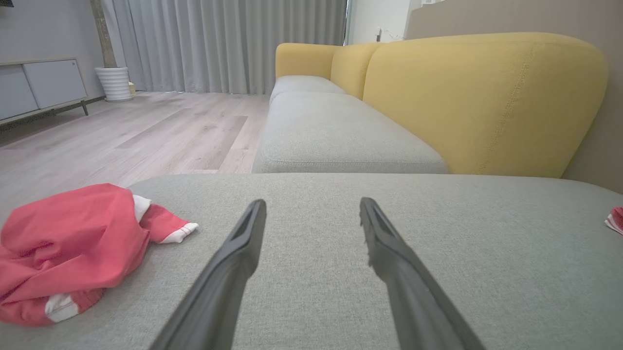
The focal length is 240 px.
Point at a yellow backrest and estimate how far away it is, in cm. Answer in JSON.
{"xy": [494, 95], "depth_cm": 58.6}
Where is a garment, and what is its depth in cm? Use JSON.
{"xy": [76, 236], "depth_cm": 21.1}
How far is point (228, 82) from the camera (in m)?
3.48
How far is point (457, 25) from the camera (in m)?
1.13
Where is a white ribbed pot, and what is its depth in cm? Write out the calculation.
Pixel: (113, 77)
Endpoints: (103, 85), (128, 81)
Size in the image = √((128 − 103)² + (85 − 81)²) = 25 px
Actual size ≈ 27.1 cm
Depth = focal length × actual size / size in the image = 240 × 27.1 / 25 = 260.2 cm
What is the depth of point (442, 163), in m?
0.69
